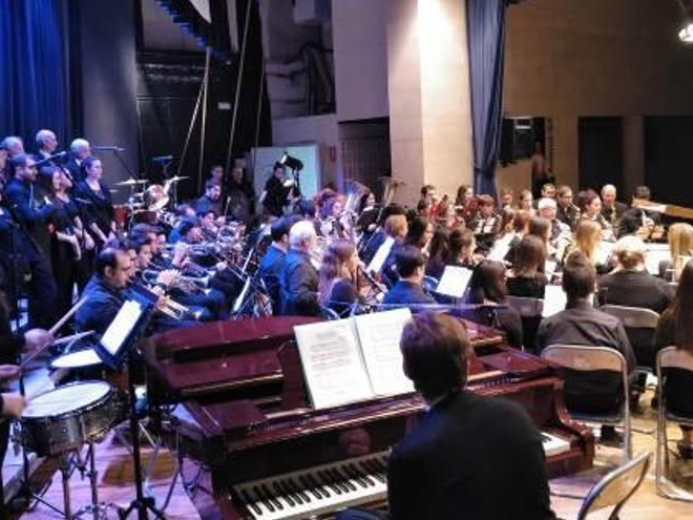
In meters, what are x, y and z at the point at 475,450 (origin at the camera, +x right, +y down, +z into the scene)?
(0.33, 0.49, 2.14)

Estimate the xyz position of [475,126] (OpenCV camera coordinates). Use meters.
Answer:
(1.80, -1.87, 11.53)

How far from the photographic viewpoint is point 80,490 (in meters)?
4.74

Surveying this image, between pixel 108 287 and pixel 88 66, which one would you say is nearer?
pixel 108 287

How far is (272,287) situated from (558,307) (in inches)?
84.4

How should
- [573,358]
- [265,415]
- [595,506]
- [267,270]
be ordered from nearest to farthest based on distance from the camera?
[595,506] < [265,415] < [573,358] < [267,270]

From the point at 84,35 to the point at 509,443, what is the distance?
412 inches

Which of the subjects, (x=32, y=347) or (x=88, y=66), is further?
(x=88, y=66)

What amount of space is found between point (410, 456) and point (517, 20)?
1124 centimetres

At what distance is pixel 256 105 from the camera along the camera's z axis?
1567 centimetres

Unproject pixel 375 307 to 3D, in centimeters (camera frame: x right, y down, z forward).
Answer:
(16, 27, 466)

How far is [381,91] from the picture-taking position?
12843mm

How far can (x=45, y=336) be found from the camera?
361cm

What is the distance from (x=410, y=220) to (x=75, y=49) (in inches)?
224

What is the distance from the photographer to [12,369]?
334 centimetres

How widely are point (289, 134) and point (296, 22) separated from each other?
2.11 m

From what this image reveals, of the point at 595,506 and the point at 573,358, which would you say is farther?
the point at 573,358

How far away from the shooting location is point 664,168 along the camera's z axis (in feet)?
44.4

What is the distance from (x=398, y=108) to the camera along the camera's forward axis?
39.0 feet

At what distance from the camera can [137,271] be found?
239 inches

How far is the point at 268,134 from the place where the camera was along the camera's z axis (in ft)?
52.4

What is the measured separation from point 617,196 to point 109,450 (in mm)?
10475

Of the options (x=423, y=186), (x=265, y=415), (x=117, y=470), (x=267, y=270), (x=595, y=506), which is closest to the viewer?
(x=595, y=506)
